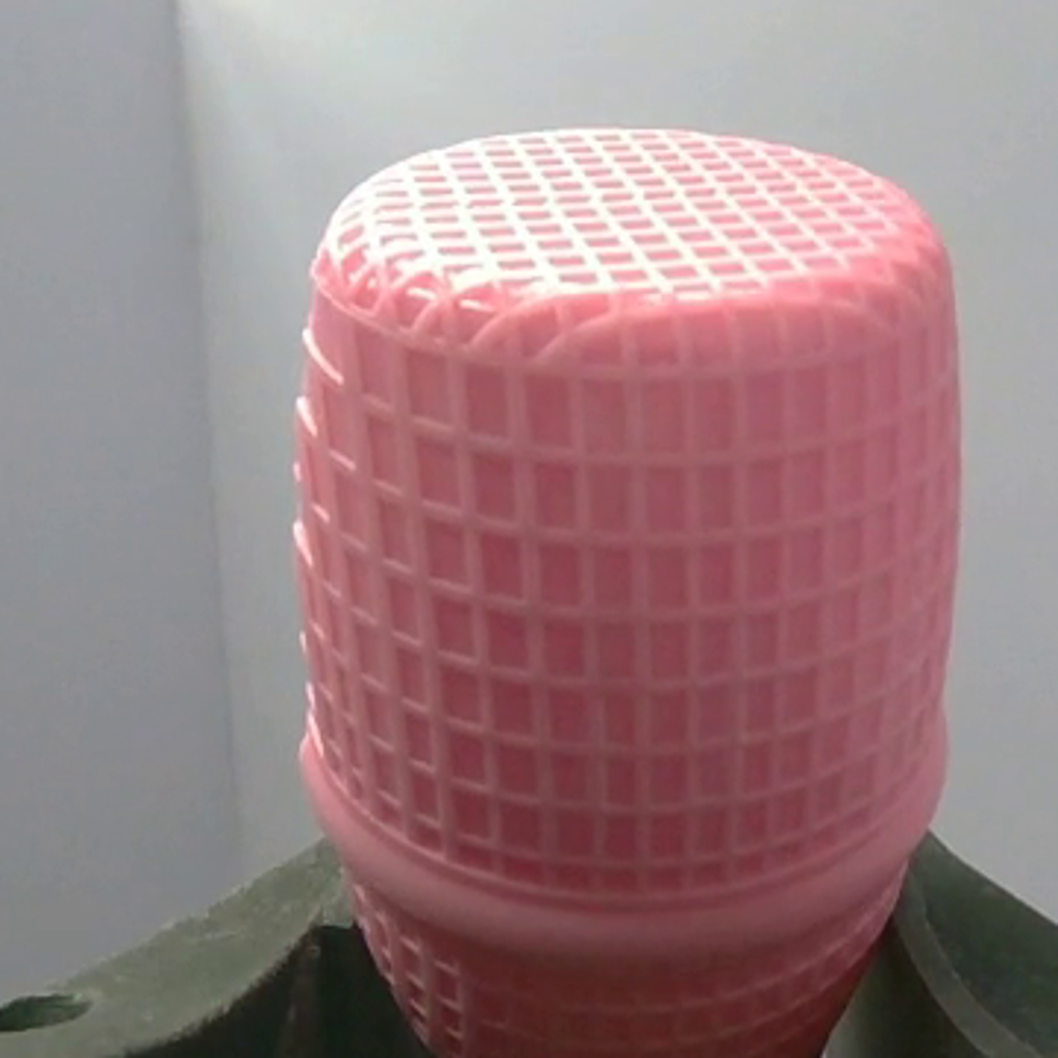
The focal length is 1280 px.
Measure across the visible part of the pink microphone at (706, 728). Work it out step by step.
Actual size ≈ 4.0 cm
Edges: (307, 728), (944, 728)
Size in pixels = 944 - 307 = 637 px
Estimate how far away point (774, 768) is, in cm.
7.2
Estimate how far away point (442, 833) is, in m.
0.074
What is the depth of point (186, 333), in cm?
68.2
